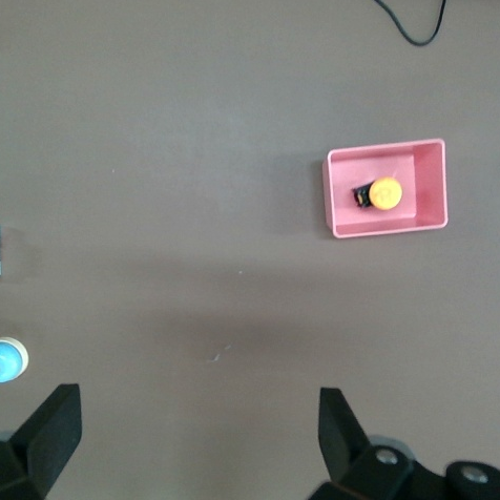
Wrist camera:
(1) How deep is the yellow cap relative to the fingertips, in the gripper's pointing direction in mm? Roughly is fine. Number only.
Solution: 338
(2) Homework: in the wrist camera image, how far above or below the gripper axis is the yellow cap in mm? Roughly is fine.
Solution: up by 90
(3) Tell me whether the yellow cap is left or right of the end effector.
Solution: right
